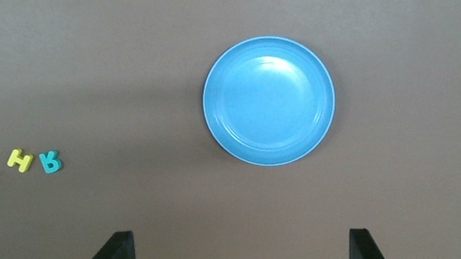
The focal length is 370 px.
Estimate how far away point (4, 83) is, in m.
0.574
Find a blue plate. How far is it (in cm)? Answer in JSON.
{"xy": [268, 100], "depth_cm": 56.5}
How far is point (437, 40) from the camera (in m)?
0.550
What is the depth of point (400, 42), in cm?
55.1
